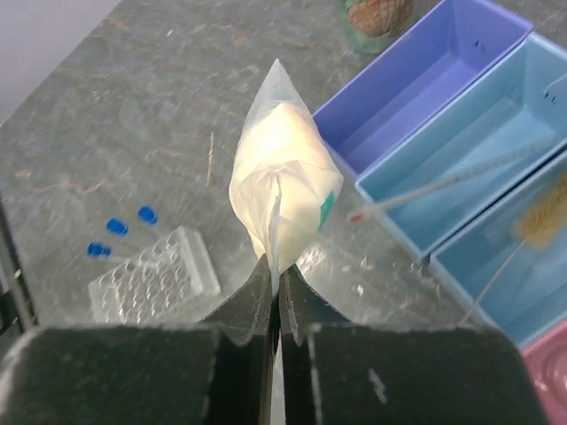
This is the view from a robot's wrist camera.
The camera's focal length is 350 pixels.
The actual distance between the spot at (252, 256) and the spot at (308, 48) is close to 25 centimetres.
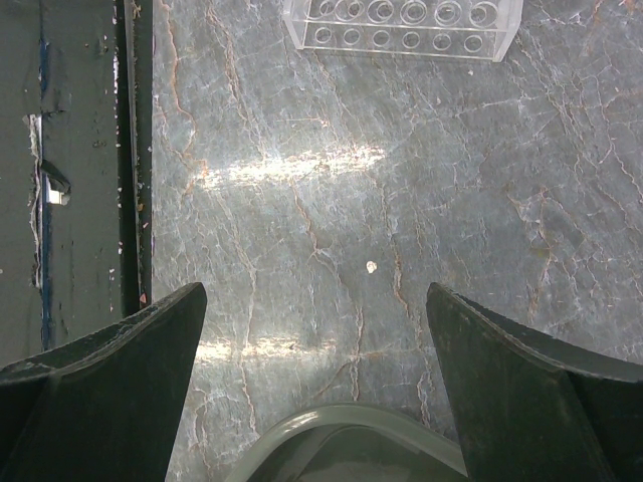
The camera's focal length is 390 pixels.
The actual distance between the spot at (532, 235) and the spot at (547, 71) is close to 10 centimetres.
